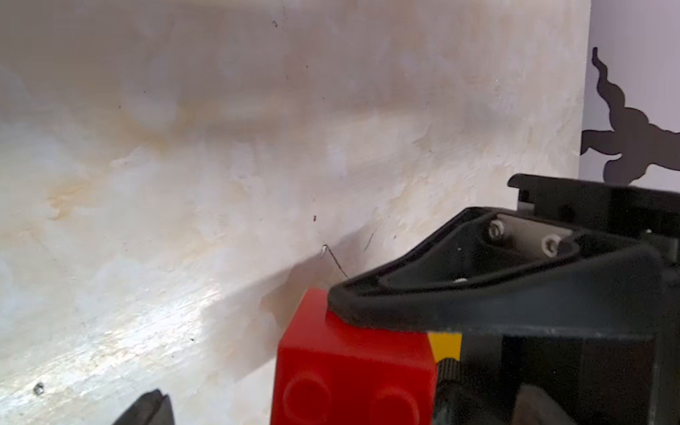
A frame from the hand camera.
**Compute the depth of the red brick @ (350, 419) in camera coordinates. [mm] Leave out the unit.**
98

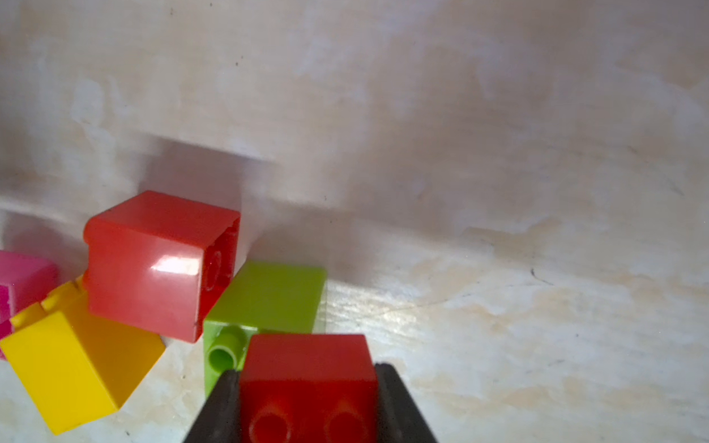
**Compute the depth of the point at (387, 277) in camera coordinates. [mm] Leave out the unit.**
144

